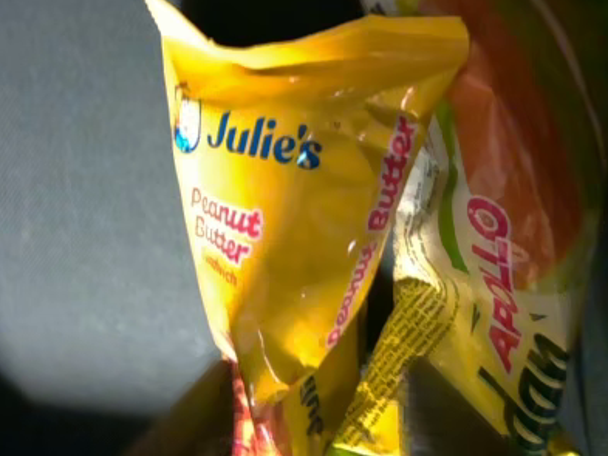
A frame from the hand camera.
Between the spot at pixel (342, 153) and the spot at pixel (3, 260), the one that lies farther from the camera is the spot at pixel (3, 260).
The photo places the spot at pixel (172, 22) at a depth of 9.5 centimeters.
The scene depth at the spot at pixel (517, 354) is 9.3 centimeters.
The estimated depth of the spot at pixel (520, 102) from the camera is 8.3 centimeters.
